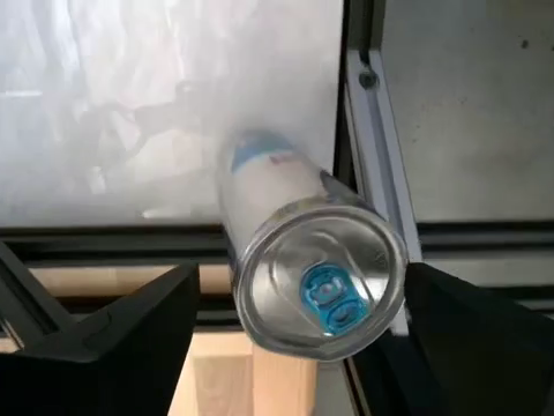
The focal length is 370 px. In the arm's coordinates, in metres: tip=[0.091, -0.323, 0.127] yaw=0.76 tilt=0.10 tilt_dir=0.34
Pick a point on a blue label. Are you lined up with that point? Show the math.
Blue label: at (316, 277)
Where the gripper would land: (294, 252)
Error right in the picture ≈ 0.007 m
Error up in the picture ≈ -0.008 m
Picture right, in the arm's axes = (cos(yaw), sin(yaw)) = (cos(0.76), sin(0.76)) = (0.725, 0.689)
Picture up, in the arm's axes = (-sin(yaw), cos(yaw)) = (-0.689, 0.725)
Move = error right × picture right + error up × picture up = 0.007 × (0.725, 0.689) + (-0.008) × (-0.689, 0.725) = (0.011, -0.001) m
Target = tip + move = (0.091, -0.323) + (0.011, -0.001) = (0.102, -0.324) m
Distance to move = √(0.011² + (-0.001)²) = 0.011 m
Lined up (within 0.02 m)? 0.011 < 0.02, so yes
